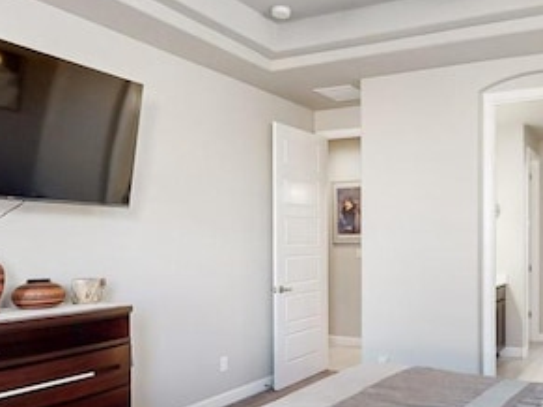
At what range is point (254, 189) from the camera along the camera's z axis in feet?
15.9

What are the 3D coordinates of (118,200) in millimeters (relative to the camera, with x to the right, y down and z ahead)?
(-866, -5, 3507)

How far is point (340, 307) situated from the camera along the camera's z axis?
668 centimetres

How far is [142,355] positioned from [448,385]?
225 centimetres

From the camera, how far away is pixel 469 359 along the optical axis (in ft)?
12.8

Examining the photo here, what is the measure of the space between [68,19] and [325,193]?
2.74 metres

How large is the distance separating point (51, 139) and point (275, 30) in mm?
1817

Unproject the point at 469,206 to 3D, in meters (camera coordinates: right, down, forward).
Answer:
(1.47, 0.02, 3.98)

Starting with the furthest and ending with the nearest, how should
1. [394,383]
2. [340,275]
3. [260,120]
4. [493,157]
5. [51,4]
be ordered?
1. [340,275]
2. [260,120]
3. [493,157]
4. [51,4]
5. [394,383]

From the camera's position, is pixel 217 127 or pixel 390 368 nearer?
pixel 390 368

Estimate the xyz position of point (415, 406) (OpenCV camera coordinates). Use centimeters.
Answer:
(53, 74, 194)

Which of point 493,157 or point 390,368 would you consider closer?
point 390,368

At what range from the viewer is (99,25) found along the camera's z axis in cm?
366

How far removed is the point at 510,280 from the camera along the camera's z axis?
584 cm

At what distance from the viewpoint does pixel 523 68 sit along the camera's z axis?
12.4ft

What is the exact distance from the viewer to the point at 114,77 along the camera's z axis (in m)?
3.39

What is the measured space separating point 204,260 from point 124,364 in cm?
132

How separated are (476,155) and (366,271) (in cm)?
126

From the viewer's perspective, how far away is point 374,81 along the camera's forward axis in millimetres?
4476

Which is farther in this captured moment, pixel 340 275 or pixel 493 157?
pixel 340 275

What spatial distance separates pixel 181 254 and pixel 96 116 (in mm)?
1217

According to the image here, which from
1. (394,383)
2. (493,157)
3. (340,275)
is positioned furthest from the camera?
(340,275)

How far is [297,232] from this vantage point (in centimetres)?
502
